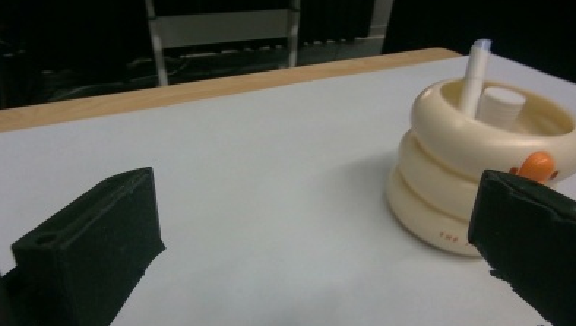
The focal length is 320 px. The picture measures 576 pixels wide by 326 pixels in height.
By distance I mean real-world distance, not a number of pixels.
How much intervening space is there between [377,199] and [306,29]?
238.2 cm

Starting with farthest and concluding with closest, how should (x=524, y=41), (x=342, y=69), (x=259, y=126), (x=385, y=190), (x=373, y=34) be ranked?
(x=373, y=34)
(x=524, y=41)
(x=342, y=69)
(x=259, y=126)
(x=385, y=190)

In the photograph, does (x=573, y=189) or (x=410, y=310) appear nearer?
(x=410, y=310)

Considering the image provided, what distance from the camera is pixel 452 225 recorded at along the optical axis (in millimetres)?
212

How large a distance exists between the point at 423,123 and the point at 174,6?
1711mm

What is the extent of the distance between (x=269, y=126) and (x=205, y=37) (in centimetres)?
153.2

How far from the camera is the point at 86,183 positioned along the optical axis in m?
0.26

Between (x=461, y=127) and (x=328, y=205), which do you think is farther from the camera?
(x=328, y=205)

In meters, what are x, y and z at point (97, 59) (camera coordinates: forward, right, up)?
(1.604, -0.972, 0.529)

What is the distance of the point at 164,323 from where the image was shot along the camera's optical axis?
17.8cm

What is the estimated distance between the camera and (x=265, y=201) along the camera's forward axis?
0.26 meters

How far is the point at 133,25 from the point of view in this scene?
1.62 m

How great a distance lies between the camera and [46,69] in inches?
65.29

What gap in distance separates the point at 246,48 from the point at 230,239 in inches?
86.63

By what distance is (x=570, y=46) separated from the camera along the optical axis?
80.6 centimetres

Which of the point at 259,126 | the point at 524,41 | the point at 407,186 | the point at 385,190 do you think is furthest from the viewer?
the point at 524,41

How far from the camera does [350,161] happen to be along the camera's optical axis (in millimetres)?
311

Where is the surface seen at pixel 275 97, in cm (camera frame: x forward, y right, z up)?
(40.9, -1.6, 8.4)

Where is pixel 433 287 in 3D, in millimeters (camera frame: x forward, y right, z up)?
(208, 96, -82)

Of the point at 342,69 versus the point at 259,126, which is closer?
the point at 259,126

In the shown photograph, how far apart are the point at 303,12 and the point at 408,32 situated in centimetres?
110.0

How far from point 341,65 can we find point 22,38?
168.0 cm

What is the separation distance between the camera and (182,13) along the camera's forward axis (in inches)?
62.41
